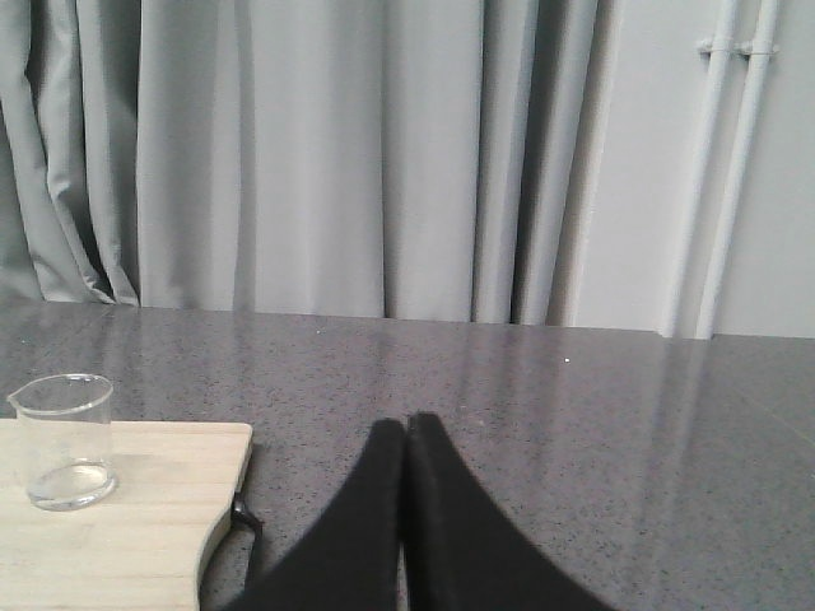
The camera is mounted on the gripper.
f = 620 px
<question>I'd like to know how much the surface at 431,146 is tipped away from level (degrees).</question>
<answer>84</answer>
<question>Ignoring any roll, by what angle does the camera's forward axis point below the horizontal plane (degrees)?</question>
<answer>16</answer>
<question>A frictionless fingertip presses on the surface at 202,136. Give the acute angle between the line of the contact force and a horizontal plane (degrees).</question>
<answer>0</answer>
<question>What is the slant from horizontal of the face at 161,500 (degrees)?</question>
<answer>1</answer>
